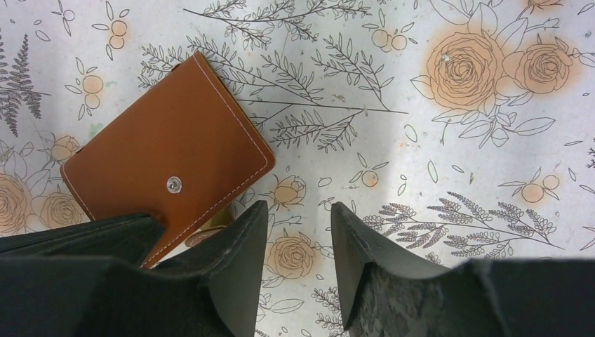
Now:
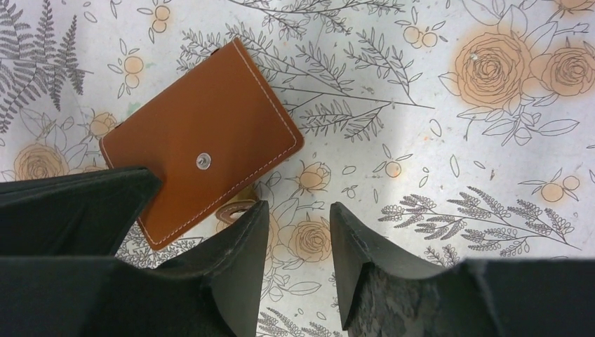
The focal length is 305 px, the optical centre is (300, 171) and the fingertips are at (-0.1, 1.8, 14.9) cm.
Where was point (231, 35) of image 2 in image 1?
[193, 48]
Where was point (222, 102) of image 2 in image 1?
[185, 120]
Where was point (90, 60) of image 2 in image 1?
[45, 82]
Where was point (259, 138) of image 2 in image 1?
[225, 157]
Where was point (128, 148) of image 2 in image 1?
[92, 174]
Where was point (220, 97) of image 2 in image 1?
[182, 116]
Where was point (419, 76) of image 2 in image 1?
[391, 80]
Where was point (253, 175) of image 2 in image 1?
[227, 198]
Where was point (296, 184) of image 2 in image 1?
[271, 200]
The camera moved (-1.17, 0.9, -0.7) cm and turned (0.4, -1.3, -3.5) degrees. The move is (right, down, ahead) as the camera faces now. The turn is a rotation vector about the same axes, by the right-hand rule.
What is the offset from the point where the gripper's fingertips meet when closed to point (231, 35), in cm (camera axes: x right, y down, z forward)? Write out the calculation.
Same point in image 1: (193, 48)
Lens distortion: small
Without the rotation = (193, 48) rotated by (-0.4, 1.3, 3.5) degrees = (209, 45)
Parallax in x = 209 − 231 = -22 px
Pixels from centre = 209 − 300 = -91 px
Depth = (focal length × move right − pixels from centre × move ahead) ÷ parallax = (305 × (-1.17) − (-91) × (-0.7)) ÷ (-22) = (-356.85 − 63.7) ÷ (-22) = -420.55 ÷ (-22) = 19.1 cm
Right of the camera = (x − centre x) × depth ÷ focal length = (231 − 300) × 19.1 ÷ 305 = -4.3 cm
Down from the camera = (y − centre y) × depth ÷ focal length = (35 − 171) × 19.1 ÷ 305 = -8.5 cm
Offset = (right, down, depth) − fingertips = (-4.3, -8.5, 19.1) − (-0.1, 1.8, 14.9) = (-4.2, -10.3, 4.2) cm
Would the fingertips close on that exact spot? no
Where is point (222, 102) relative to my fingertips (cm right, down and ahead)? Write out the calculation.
Same point in image 1: (185, 120)
Lens distortion: small
Without the rotation = (185, 120) rotated by (-0.4, 1.3, 3.5) degrees = (196, 116)
Parallax in x = 196 − 222 = -26 px
Pixels from centre = 196 − 300 = -104 px
Depth = (focal length × move right − pixels from centre × move ahead) ÷ parallax = (305 × (-1.17) − (-104) × (-0.7)) ÷ (-26) = (-356.85 − 72.8) ÷ (-26) = -429.65 ÷ (-26) = 16.5 cm
Right of the camera = (x − centre x) × depth ÷ focal length = (222 − 300) × 16.5 ÷ 305 = -4.2 cm
Down from the camera = (y − centre y) × depth ÷ focal length = (102 − 171) × 16.5 ÷ 305 = -3.7 cm
Offset = (right, down, depth) − fingertips = (-4.2, -3.7, 16.5) − (-0.1, 1.8, 14.9) = (-4.1, -5.5, 1.6) cm
Would the fingertips close on that exact spot? no
